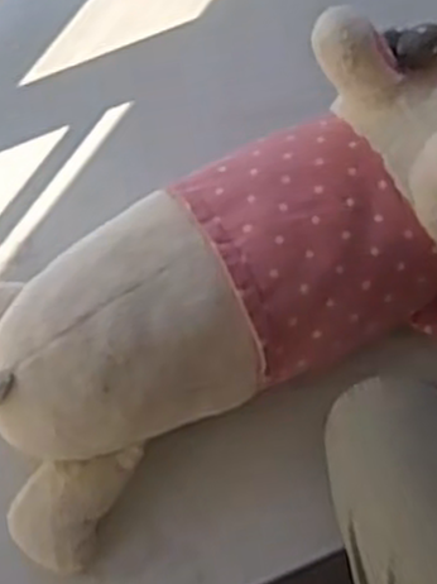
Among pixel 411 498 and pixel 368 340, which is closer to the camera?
pixel 411 498

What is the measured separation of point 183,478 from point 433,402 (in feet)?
0.75

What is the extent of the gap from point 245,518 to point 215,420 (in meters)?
0.09

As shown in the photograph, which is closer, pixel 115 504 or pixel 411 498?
pixel 411 498

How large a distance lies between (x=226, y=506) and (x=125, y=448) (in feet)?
0.35

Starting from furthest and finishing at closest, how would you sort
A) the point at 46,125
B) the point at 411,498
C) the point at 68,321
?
the point at 46,125, the point at 68,321, the point at 411,498

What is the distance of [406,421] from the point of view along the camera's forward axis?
0.79m

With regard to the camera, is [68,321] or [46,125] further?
[46,125]

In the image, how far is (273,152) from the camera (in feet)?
2.85

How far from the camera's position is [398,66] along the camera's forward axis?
85.5 centimetres

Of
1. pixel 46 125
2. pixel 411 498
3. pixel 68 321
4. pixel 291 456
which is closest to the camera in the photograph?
pixel 411 498

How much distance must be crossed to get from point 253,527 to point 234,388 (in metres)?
0.15

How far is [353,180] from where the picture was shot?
839 mm

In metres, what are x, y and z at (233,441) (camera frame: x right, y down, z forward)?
(0.013, 0.130, 0.905)

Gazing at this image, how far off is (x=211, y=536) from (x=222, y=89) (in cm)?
70.5

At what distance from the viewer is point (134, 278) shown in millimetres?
813

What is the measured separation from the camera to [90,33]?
1014mm

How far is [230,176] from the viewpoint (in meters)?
0.86

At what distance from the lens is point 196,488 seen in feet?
2.96

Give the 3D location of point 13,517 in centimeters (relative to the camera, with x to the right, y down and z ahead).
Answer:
(-17.4, 18.9, 87.7)

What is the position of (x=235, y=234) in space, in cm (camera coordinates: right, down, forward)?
(1.4, -4.8, 82.6)

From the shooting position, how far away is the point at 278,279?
2.696 feet

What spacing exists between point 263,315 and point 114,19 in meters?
0.38
